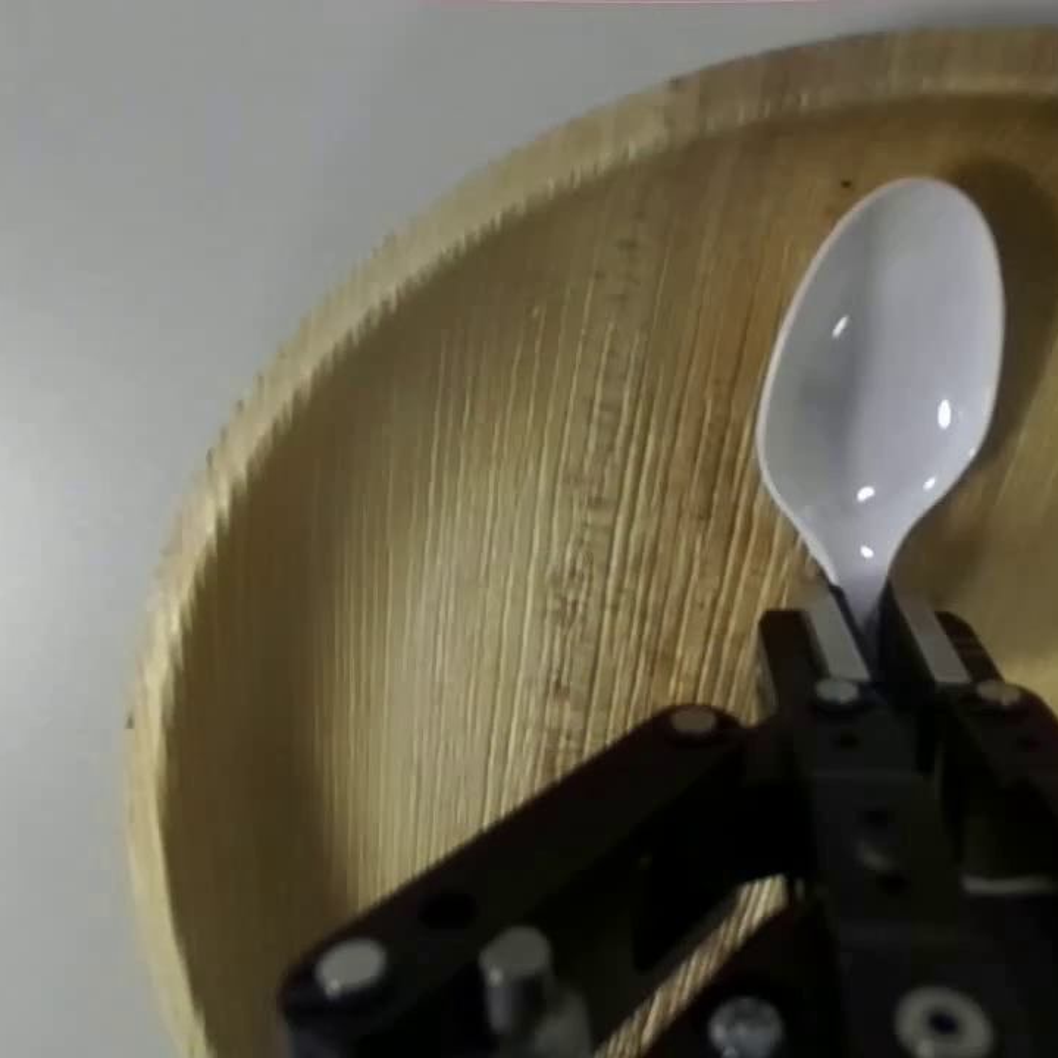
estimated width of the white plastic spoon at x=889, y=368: 4 centimeters
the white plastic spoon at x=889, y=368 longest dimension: 6 centimeters
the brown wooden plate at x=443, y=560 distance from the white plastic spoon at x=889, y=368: 8 centimeters
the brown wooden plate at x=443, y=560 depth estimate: 17 centimeters
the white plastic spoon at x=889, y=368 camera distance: 15 centimeters
